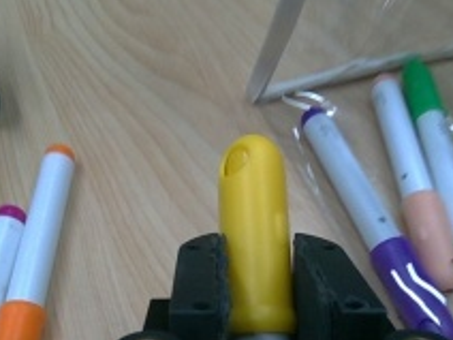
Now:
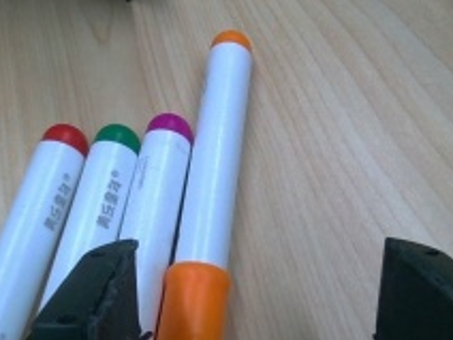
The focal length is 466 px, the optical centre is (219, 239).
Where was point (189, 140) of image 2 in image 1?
[22, 221]
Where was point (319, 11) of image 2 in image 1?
[131, 124]
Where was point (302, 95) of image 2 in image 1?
[115, 182]
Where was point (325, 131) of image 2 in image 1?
[130, 205]
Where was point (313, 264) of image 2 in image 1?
[114, 296]
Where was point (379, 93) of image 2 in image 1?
[170, 175]
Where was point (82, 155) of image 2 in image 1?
out of view
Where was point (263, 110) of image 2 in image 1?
[86, 195]
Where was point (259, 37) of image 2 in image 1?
[87, 145]
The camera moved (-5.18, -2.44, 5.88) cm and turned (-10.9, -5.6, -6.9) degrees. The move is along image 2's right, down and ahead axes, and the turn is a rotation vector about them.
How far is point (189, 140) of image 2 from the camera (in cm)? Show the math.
Match in image 1: (22, 221)
Lens distortion: small
Without the rotation = (22, 221) rotated by (10.9, 5.6, 6.9) degrees = (78, 112)
Disparity in x = 78 − 189 = -111 px
Pixels from centre = 78 − 219 = -141 px
Depth = (focal length × move right − pixels from centre × move ahead) / disparity = (466 × (-5.18) − (-141) × 5.88) / (-111) = (-2413.88 − (-829.08)) / (-111) = -1584.8 / (-111) = 14.3 cm
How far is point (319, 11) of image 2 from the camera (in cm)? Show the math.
Match in image 1: (131, 124)
Lens distortion: small
Without the rotation = (131, 124) rotated by (10.9, 5.6, 6.9) degrees = (194, 19)
Disparity in x = 194 − 319 = -125 px
Pixels from centre = 194 − 219 = -25 px
Depth = (focal length × move right − pixels from centre × move ahead) / disparity = (466 × (-5.18) − (-25) × 5.88) / (-125) = (-2413.88 − (-147)) / (-125) = -2266.88 / (-125) = 18.1 cm
